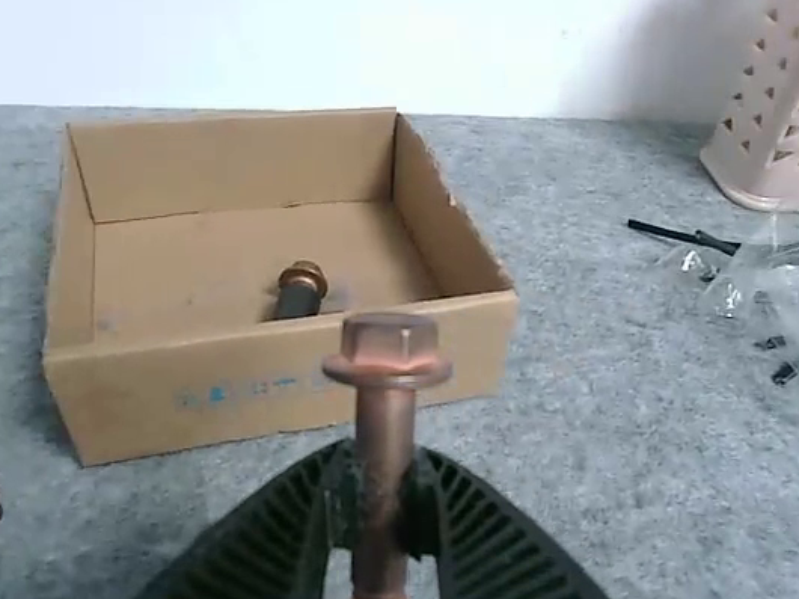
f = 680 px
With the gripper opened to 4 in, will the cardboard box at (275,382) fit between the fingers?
No
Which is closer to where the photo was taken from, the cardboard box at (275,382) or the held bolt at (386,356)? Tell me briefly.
The held bolt, I think.
